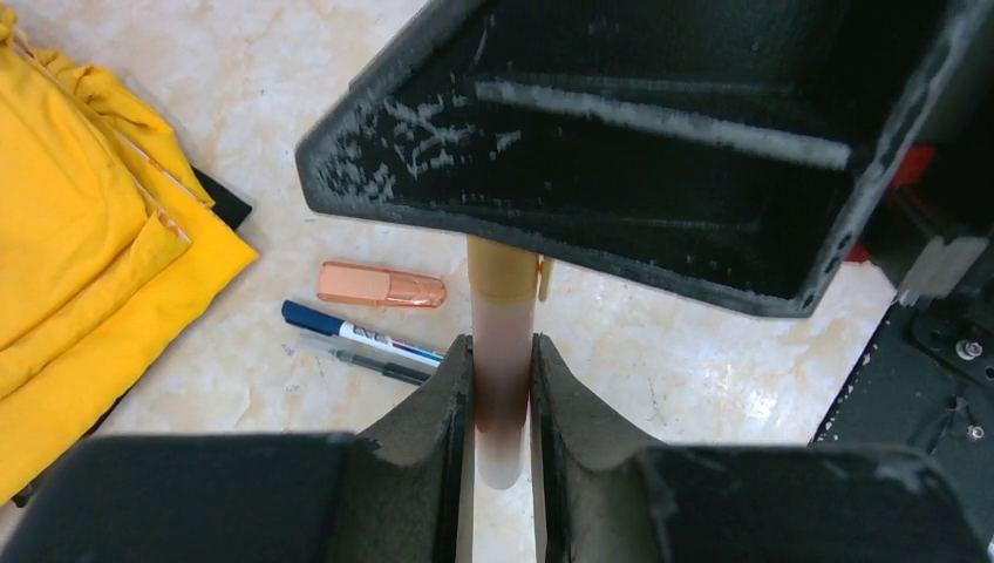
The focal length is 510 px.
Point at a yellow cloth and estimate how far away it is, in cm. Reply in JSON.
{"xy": [122, 257], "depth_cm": 30.8}
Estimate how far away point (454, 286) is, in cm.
34.7
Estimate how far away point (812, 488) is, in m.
0.032
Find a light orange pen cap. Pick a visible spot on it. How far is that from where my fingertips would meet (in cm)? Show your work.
Where the fingertips would meet: pixel (505, 347), depth ≈ 14.9 cm
Light orange pen cap: pixel (353, 284), depth ≈ 33.2 cm
Forward = object depth − fingertip depth = 33.2 − 14.9 = 18.3 cm
Right of the fingertips ≈ -9.9 cm
Down from the fingertips ≈ -1.8 cm
Total distance = √(forward² + right² + down²) = √(18.3² + (-9.9)² + (-1.8)²) = 20.9 cm
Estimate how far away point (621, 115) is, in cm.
6.3
